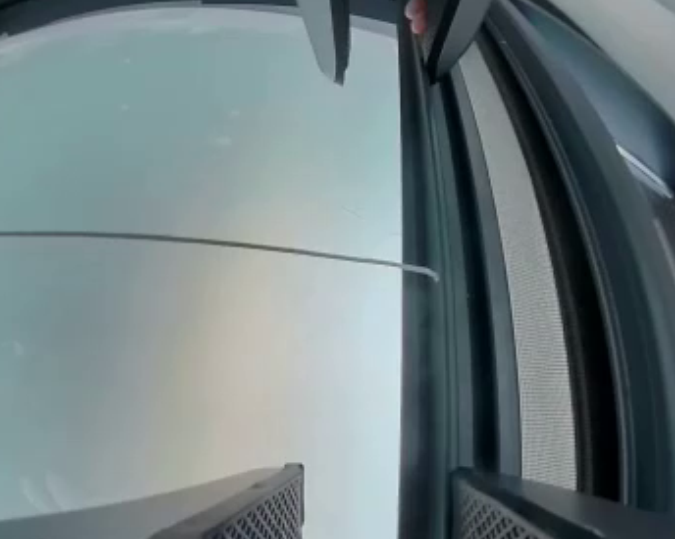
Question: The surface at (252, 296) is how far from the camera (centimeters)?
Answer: Around 17.6 centimeters.

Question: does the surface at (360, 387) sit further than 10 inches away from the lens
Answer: No.

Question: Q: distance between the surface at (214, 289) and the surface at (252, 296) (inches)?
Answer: Around 0.9 inches.

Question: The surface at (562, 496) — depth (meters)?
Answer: Around 0.049 meters.

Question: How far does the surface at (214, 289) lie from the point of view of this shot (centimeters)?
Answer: Around 17.6 centimeters.

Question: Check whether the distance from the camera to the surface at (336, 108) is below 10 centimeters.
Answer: No.

